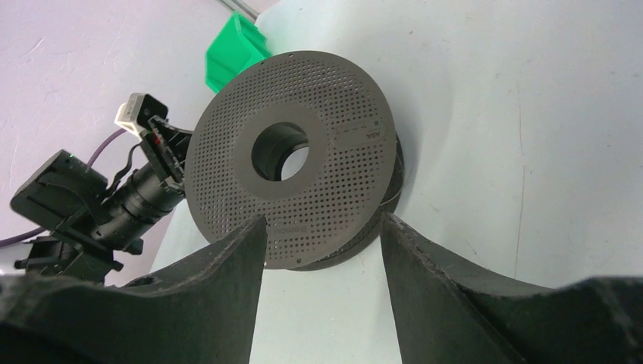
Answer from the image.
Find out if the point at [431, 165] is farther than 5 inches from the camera Yes
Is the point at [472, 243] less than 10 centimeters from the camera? No
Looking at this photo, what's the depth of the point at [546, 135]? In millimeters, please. It's roughly 229 millimeters from the lens.
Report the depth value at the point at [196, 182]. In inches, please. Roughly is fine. About 11 inches.
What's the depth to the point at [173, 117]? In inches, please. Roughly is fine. I'd say 30 inches.
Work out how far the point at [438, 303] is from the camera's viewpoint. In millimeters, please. That's 75 millimeters.
